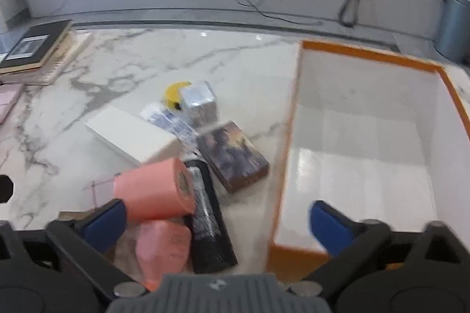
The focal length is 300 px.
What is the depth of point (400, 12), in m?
1.451
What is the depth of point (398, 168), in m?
0.358
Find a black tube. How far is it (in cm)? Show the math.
Pixel: (210, 219)
Opposite edges: (185, 221), (220, 210)
Size in the image = sqrt((220 - 185)**2 + (221 - 210)**2) = 37 px
Physical size ~ 3.8 cm
Depth = focal length * physical size / size in the image = 300 * 3.8 / 37 = 30.8 cm
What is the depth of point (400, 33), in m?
1.532
